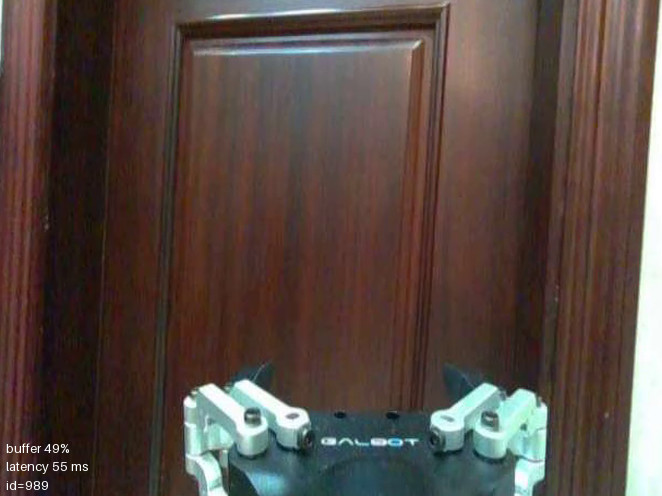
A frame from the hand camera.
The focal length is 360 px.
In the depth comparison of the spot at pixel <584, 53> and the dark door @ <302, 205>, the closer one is the spot at pixel <584, 53>.
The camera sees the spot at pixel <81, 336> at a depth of 609 millimetres.
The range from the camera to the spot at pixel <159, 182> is 614 millimetres.
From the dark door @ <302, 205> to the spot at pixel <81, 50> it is 403 millimetres.
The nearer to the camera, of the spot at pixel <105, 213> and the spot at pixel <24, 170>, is the spot at pixel <24, 170>.
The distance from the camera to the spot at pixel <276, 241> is 563 millimetres.
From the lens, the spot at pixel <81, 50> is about 581 millimetres away.
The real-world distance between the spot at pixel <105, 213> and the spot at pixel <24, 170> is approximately 119 millimetres.
